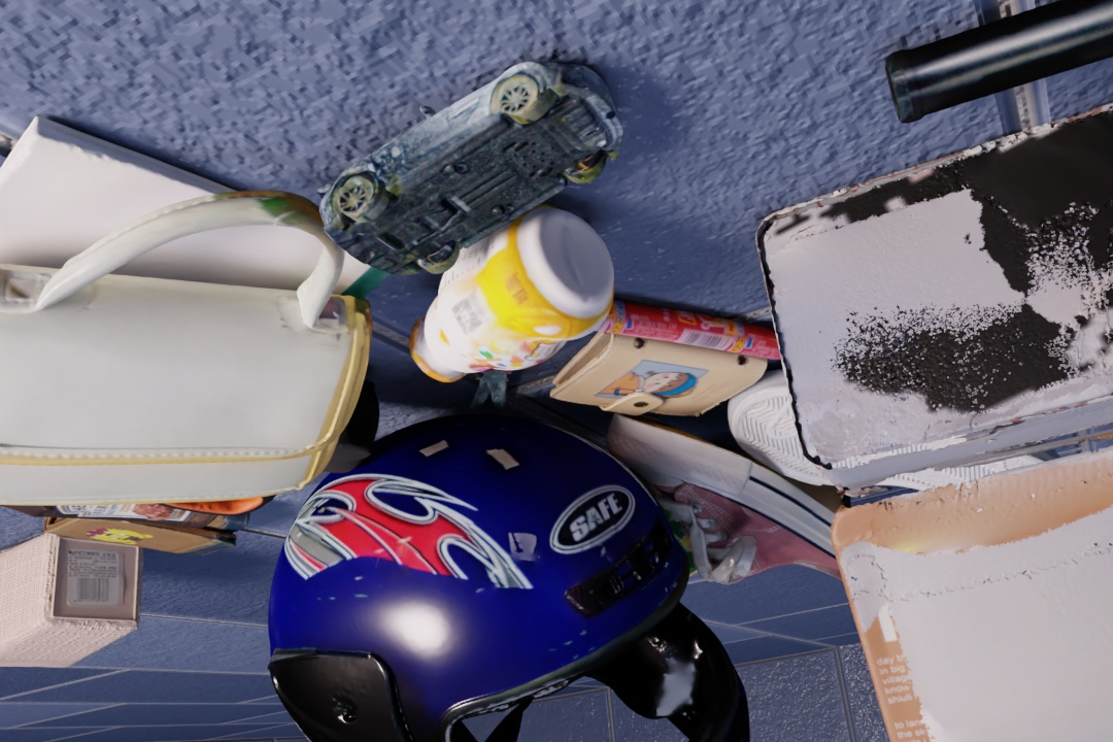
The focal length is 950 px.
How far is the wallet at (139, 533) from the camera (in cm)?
71.1
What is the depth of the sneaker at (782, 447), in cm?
66.3
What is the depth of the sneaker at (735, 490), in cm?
67.5
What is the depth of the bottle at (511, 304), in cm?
43.3
